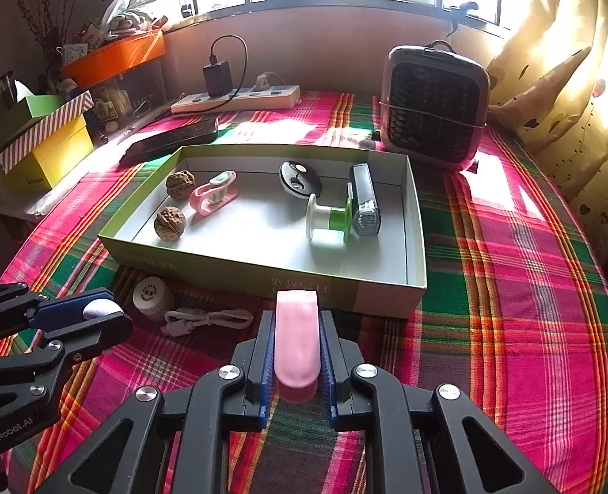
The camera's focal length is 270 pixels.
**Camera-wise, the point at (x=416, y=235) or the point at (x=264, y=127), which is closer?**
the point at (x=416, y=235)

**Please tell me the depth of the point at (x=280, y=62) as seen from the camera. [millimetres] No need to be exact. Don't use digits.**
five hundred three millimetres

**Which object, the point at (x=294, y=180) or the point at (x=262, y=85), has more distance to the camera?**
the point at (x=262, y=85)

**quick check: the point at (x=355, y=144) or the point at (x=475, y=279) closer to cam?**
the point at (x=475, y=279)

